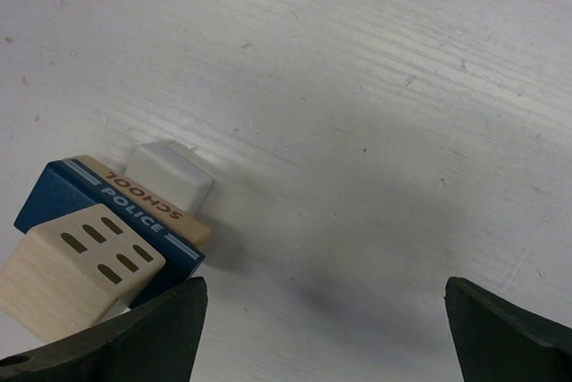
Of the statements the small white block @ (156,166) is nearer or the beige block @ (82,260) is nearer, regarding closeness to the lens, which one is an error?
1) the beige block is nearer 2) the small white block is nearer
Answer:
2
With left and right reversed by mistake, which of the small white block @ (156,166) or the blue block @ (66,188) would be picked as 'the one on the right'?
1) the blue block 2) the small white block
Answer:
1
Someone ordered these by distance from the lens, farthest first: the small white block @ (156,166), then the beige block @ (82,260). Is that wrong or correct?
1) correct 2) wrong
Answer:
1
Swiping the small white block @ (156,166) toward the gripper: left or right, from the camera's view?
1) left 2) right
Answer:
2
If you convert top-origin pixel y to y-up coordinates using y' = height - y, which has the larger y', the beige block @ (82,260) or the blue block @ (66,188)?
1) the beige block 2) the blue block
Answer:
2
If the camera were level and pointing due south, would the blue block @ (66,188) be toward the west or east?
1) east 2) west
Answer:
1
